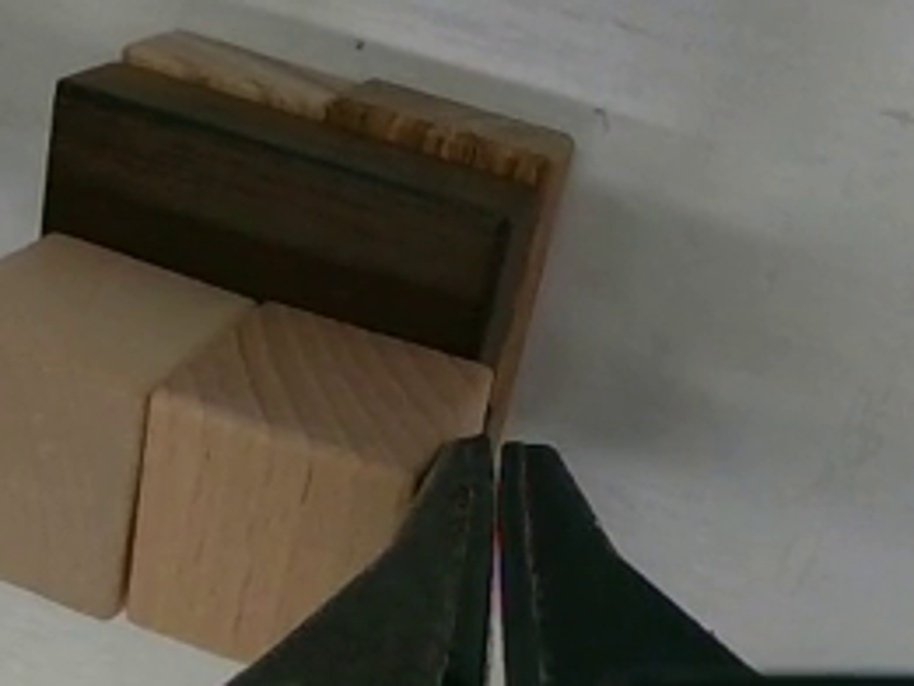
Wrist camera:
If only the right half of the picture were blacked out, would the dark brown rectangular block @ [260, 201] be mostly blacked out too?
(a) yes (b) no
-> b
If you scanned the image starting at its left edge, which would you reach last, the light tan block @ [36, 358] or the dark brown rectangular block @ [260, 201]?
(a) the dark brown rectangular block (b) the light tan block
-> a
